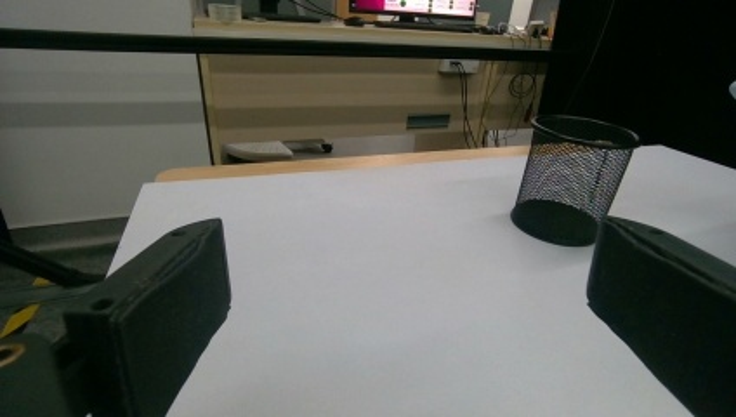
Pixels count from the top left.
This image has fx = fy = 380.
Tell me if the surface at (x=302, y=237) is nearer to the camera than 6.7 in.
no
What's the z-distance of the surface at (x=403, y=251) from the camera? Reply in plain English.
I'd estimate 13 in.
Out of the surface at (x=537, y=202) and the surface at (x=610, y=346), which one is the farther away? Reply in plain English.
The surface at (x=537, y=202) is deeper.
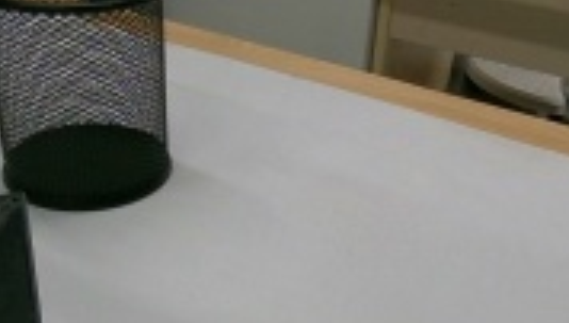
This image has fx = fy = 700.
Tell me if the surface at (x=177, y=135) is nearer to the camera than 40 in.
yes
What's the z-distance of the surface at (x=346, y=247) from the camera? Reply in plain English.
I'd estimate 12 in.
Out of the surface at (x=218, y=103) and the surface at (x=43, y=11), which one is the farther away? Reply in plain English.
The surface at (x=218, y=103) is deeper.
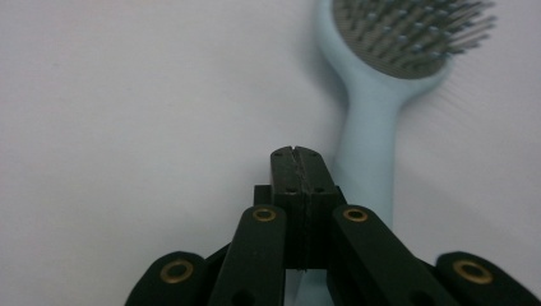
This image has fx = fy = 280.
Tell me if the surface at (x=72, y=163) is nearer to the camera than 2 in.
no
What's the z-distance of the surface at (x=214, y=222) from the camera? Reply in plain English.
I'd estimate 4 in.
